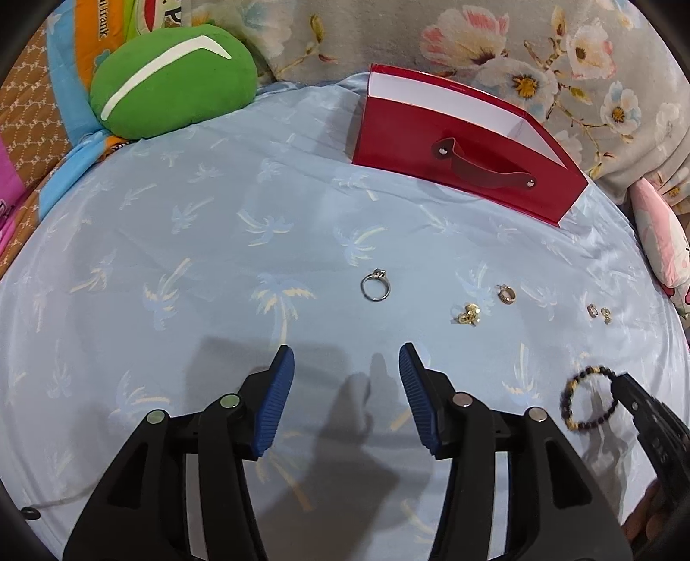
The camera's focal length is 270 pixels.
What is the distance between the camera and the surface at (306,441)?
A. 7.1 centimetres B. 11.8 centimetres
B. 11.8 centimetres
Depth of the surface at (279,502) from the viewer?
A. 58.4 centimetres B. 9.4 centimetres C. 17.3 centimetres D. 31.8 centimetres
B. 9.4 centimetres
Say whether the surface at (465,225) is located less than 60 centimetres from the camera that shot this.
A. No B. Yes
B. Yes
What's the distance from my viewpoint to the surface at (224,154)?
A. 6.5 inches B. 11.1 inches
B. 11.1 inches
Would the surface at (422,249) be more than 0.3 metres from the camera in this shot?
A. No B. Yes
A. No
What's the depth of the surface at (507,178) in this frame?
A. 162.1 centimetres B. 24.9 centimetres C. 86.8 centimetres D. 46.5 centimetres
B. 24.9 centimetres
